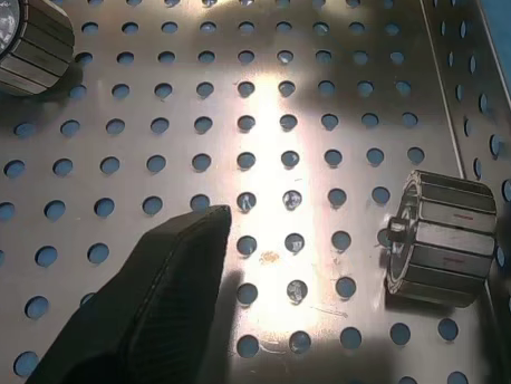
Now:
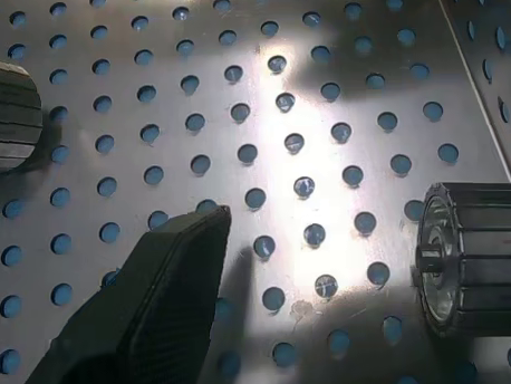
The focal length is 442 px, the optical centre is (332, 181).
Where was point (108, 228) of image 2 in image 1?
[104, 203]
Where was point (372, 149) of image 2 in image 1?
[357, 176]
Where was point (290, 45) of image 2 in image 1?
[300, 70]
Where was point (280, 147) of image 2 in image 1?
[277, 161]
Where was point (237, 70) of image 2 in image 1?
[249, 86]
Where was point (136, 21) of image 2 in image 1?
[166, 26]
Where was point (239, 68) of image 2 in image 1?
[251, 85]
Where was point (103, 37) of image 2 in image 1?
[132, 33]
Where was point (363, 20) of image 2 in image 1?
[367, 66]
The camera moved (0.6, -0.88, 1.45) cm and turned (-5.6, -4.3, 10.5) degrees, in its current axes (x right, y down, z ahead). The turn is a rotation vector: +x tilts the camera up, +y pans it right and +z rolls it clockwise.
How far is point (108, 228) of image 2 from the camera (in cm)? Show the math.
Same point in image 1: (104, 203)
Lens distortion: small
Corrected for the turn = (104, 203) rotated by (5.6, 4.3, -10.5) degrees = (149, 197)
Disparity in x = 149 − 108 = 41 px
Pixels from centre = 149 − 332 = -183 px
Depth = (focal length × move right − pixels from centre × move ahead) ÷ disparity = (442 × 0.6 − (-183) × 1.45) ÷ 41 = (265.2 − (-265.35)) ÷ 41 = 530.55 ÷ 41 = 12.9 cm
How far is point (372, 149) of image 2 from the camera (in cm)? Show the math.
Same point in image 1: (357, 176)
Lens distortion: small
Corrected for the turn = (357, 176) rotated by (5.6, 4.3, -10.5) degrees = (385, 125)
Disparity in y = 125 − 149 = -24 px
Pixels from centre = 125 − 181 = -56 px
Depth = (focal length × move down − pixels from centre × move ahead) ÷ disparity = (442 × (-0.88) − (-56) × 1.45) ÷ (-24) = (-388.96 − (-81.2)) ÷ (-24) = -307.76 ÷ (-24) = 12.8 cm
